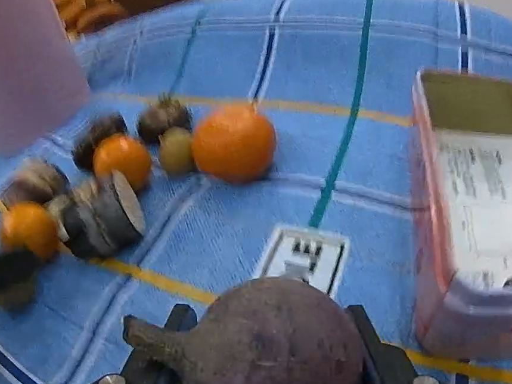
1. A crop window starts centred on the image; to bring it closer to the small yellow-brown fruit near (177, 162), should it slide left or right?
left
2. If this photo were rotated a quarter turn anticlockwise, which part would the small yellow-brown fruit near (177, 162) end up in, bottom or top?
bottom
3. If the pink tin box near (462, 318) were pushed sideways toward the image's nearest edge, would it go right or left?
right
